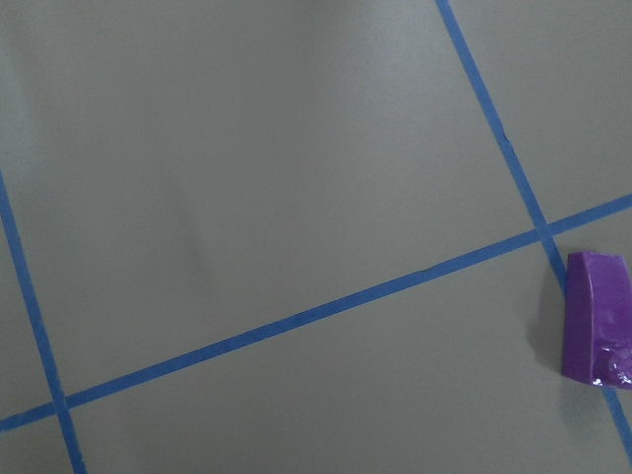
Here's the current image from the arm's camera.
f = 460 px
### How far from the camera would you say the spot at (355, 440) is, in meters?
I'd say 0.349 m.

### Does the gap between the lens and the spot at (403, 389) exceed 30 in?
no

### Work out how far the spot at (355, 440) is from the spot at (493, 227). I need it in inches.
Roughly 7.7 in in a straight line.

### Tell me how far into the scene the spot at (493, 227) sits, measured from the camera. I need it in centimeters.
36.3 cm from the camera.

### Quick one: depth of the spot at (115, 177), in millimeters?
Estimated at 375 mm.

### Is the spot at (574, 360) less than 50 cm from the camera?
yes

